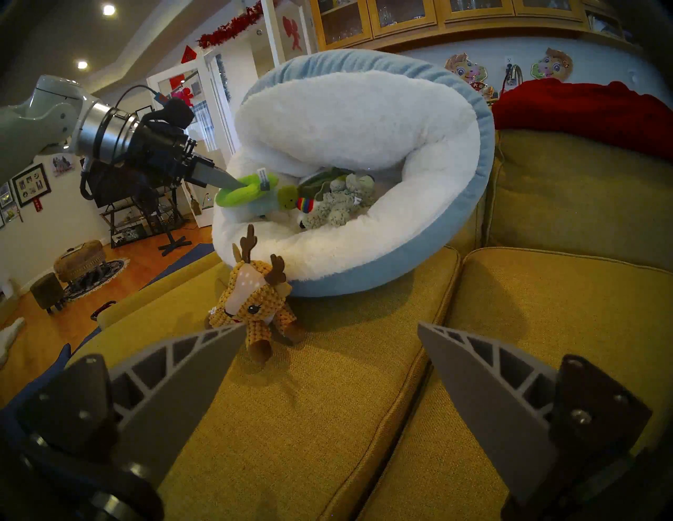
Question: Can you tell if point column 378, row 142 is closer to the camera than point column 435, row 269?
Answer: Yes.

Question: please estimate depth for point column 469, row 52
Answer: ~140.2 centimeters.

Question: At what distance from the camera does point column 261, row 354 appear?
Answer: ~29.4 centimeters.

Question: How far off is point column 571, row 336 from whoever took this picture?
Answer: ~24.3 centimeters.

